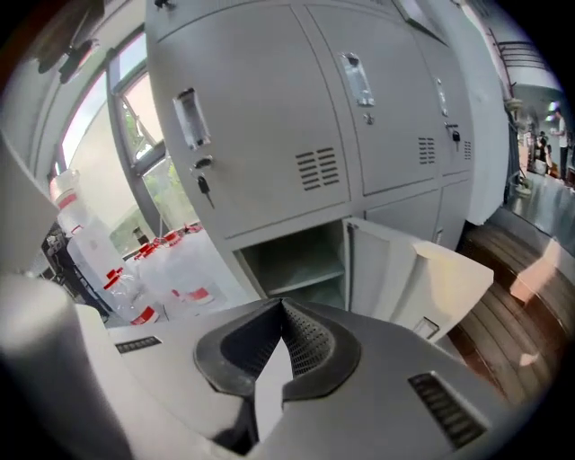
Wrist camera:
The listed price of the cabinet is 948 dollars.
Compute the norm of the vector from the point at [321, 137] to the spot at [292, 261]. 0.412 meters
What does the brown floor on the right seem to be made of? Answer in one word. Wood
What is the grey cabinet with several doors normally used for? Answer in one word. Storage
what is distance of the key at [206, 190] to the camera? 0.182 meters
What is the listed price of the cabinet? The listed price of the cabinet is 948 dollars.
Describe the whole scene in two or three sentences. A grey cabinet with several doors stands in a bright room, and one of its lower doors hangs open to show an empty-looking compartment. Clear and white plastic items with red parts sit to the left near tall windows. A dark gripper reaches in from the bottom, and a brown plank floor runs along the right.
